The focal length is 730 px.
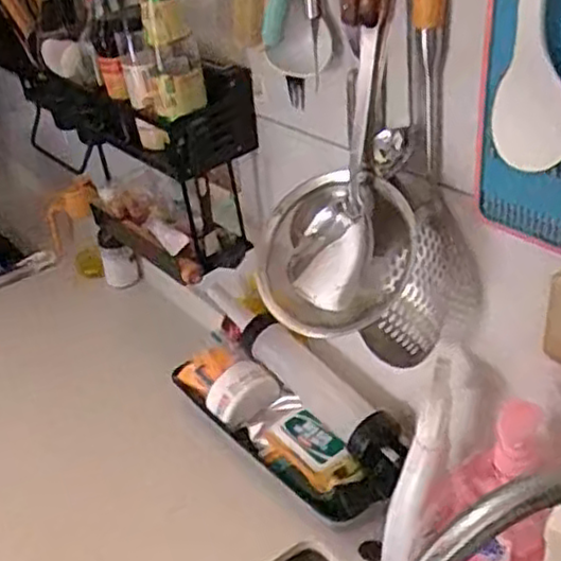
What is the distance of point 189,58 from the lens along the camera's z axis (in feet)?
2.705

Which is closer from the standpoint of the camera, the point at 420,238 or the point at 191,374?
the point at 420,238

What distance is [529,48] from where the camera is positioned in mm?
532

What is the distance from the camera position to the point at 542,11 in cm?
51.6

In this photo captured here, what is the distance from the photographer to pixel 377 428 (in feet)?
2.829

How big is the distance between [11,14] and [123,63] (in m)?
0.307

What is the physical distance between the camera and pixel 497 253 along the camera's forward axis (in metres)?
0.674

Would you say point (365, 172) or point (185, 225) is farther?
point (185, 225)

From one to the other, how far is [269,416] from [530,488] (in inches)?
21.23

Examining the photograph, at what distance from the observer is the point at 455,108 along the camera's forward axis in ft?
2.117

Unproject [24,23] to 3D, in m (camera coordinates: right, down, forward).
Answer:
(-0.394, -0.396, 1.094)

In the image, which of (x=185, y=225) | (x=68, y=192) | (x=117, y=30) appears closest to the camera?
(x=117, y=30)

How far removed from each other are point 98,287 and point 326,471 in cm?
64.6

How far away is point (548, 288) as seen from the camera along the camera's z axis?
64.1cm

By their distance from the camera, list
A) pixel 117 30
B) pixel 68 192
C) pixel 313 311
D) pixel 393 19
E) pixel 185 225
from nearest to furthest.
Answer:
pixel 393 19
pixel 313 311
pixel 117 30
pixel 185 225
pixel 68 192

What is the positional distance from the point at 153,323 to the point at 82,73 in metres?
0.495

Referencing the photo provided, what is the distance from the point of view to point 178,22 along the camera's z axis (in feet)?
2.639

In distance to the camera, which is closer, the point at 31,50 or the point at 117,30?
the point at 117,30

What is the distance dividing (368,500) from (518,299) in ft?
0.975

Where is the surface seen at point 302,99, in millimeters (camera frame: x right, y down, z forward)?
(25, -204, 823)

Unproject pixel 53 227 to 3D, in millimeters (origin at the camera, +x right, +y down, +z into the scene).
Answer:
(-420, -98, 1328)

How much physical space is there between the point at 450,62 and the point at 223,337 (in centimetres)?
54.5

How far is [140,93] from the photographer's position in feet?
2.857
